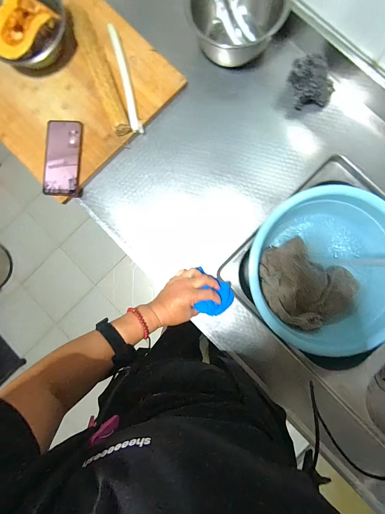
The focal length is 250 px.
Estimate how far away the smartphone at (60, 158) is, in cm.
53.7
